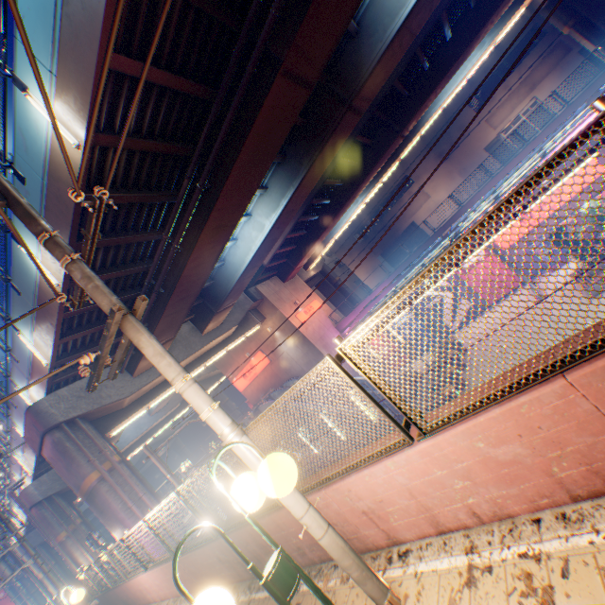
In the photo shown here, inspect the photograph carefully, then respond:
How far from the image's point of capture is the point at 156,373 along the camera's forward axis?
58.4 feet

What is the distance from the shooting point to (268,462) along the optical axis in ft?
6.80

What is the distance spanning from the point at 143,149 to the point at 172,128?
1118 mm

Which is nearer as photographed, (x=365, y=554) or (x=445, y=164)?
(x=365, y=554)

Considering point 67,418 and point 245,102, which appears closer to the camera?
point 245,102

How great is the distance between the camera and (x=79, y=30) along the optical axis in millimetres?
5949

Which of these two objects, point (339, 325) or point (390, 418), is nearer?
point (390, 418)

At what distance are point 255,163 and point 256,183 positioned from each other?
1.13 m

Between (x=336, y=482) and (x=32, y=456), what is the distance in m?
25.3

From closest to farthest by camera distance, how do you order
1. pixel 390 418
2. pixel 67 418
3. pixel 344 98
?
pixel 390 418 → pixel 344 98 → pixel 67 418

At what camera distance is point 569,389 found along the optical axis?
7.23ft

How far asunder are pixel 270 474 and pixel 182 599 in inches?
364

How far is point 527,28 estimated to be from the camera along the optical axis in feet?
103

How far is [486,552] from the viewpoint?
109 inches

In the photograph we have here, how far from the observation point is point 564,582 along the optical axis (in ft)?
7.11

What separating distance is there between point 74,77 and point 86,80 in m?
0.40

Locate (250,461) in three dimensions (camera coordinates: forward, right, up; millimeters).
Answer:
(3154, -537, -1661)

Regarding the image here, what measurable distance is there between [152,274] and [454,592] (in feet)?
42.6

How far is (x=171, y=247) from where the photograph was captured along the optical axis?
11406 mm

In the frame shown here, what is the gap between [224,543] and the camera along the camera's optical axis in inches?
227

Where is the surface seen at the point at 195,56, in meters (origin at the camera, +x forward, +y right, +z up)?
(7.55, -2.68, 6.15)

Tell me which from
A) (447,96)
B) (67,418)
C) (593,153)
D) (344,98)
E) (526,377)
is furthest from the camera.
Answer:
(447,96)

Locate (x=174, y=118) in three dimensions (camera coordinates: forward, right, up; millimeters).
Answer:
(8453, -3579, 5138)
